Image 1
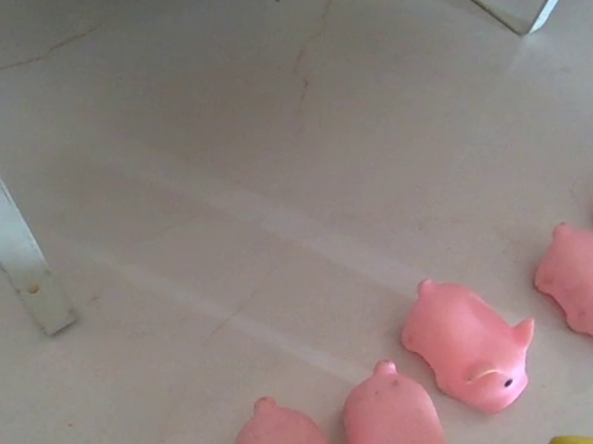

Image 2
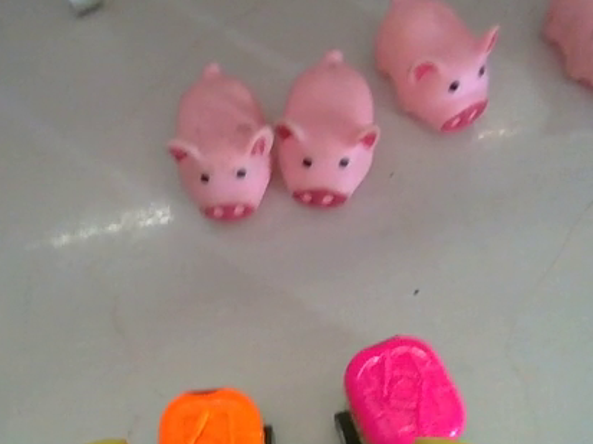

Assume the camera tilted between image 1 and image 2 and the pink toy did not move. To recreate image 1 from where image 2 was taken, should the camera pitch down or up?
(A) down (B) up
B
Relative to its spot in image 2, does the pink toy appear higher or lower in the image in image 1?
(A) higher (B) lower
B
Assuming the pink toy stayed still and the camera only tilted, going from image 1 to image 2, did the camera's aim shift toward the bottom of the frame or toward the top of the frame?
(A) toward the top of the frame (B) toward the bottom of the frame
B
